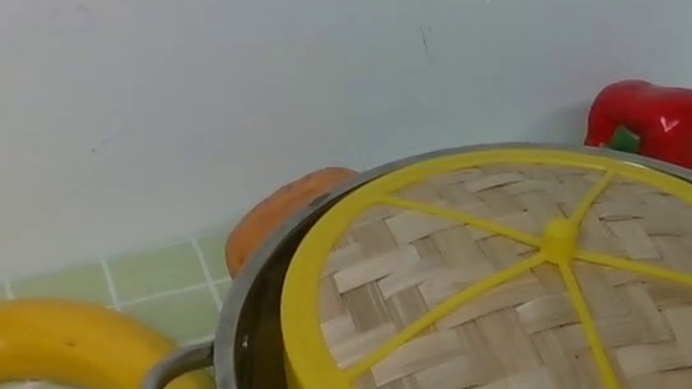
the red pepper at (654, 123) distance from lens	0.60 meters.
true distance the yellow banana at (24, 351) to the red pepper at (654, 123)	0.33 meters.
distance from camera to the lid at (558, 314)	0.42 meters.
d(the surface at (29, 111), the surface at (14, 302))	0.09 meters.
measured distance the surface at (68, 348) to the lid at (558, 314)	0.23 meters.
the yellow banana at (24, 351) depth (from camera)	0.53 meters.
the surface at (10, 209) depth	0.59 meters.
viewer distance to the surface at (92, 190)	0.60 meters.
